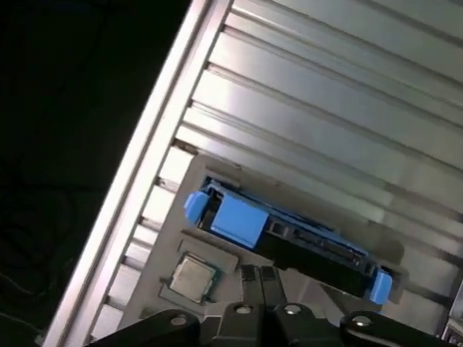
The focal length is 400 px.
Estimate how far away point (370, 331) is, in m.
0.102
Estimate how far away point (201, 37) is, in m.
0.381
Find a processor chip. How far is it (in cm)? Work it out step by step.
Position in the image: (194, 276)
Endpoints: (175, 270), (210, 287)
Size in pixels = sqrt((210 - 175)**2 + (287 - 270)**2) = 39 px
Real size ~ 3.4 cm
Depth = focal length * real size / size in pixels = 400 * 3.4 / 39 = 34.9 cm
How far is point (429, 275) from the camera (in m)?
0.374
